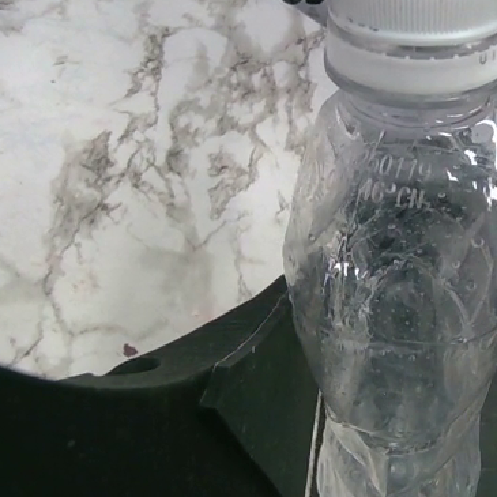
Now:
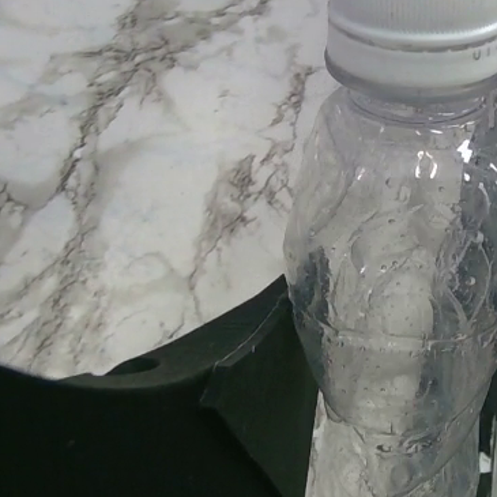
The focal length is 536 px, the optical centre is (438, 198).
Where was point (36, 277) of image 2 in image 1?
out of view
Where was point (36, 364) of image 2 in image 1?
out of view
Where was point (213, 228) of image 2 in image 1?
[67, 220]
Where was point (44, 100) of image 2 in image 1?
out of view
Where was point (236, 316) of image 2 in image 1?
on the gripper
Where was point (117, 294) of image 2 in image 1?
out of view
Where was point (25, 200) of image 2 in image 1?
out of view
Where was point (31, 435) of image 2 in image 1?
on the gripper
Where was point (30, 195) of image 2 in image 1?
out of view
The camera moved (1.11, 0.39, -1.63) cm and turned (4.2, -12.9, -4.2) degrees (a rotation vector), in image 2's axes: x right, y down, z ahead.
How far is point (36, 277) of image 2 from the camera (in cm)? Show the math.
Match in image 1: out of view, so can't triangulate
Depth by eye ≈ 33.1 cm
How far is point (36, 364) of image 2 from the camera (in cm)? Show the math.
Match in image 1: out of view, so can't triangulate
Depth by eye ≈ 30.9 cm
